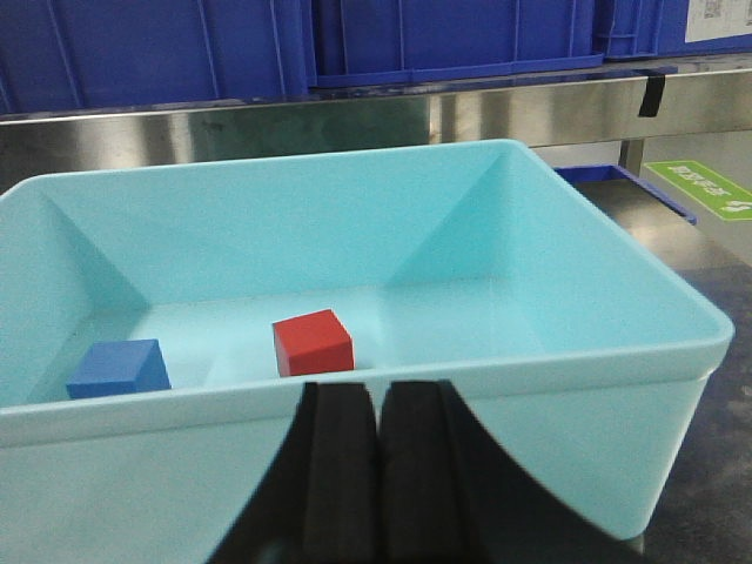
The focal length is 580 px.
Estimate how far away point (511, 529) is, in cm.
6.9
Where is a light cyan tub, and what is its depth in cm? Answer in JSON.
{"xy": [611, 353], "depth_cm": 18.9}
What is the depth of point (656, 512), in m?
0.25
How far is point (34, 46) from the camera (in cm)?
56.3
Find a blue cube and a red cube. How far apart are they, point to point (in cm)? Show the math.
Blue cube: at (119, 369), depth ~ 28.8 cm
Red cube: at (311, 343), depth ~ 30.0 cm
Difference in the image plane ~ 9.4 cm
Depth difference = 30.0 - 28.8 = 1.2 cm
Distance = sqrt(difference in the image plane**2 + depth difference**2) = sqrt(9.4**2 + 1.2**2) = 9.5 cm
